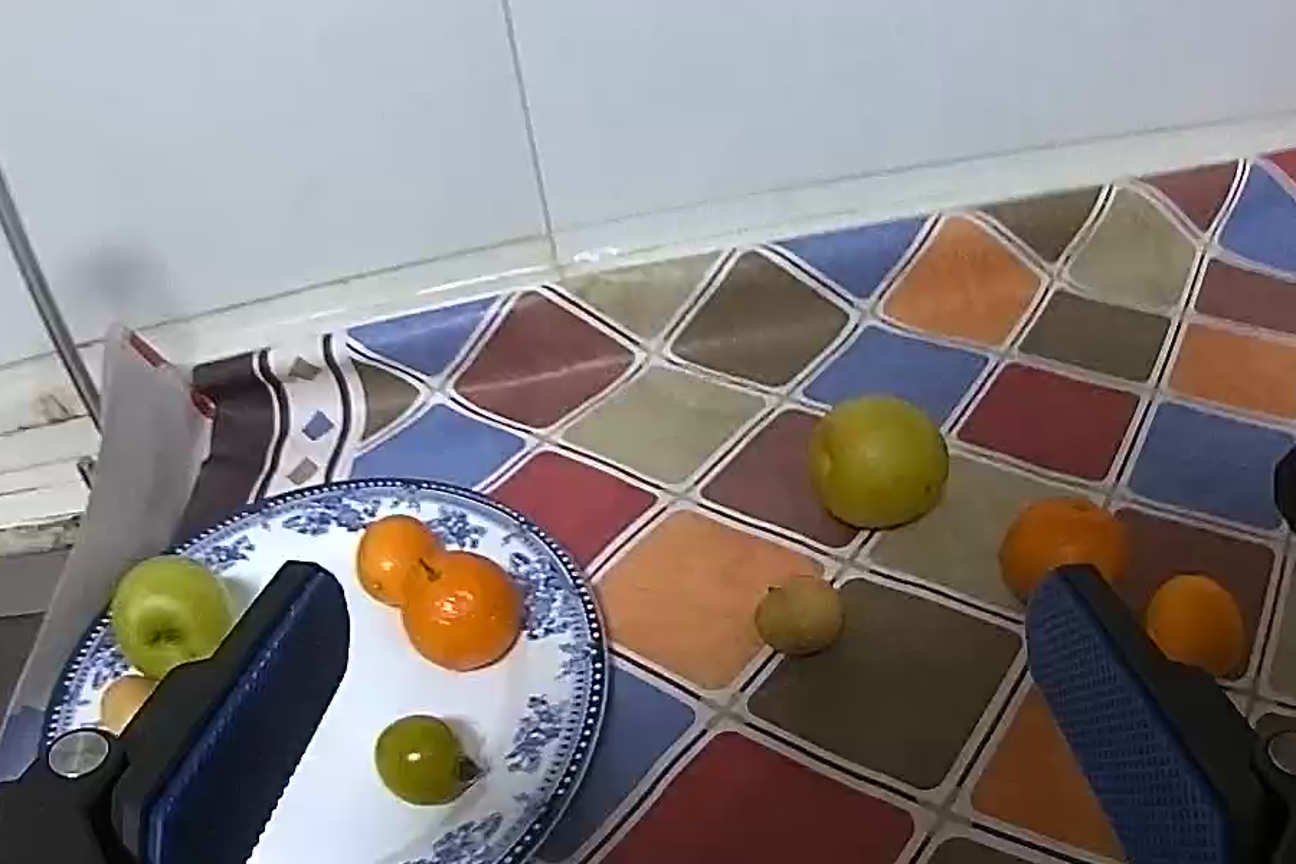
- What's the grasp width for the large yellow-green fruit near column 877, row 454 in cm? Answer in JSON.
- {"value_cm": 5.0}
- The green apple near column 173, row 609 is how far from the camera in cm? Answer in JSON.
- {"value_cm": 26.4}
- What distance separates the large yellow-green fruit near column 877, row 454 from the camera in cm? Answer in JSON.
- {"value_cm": 30.2}
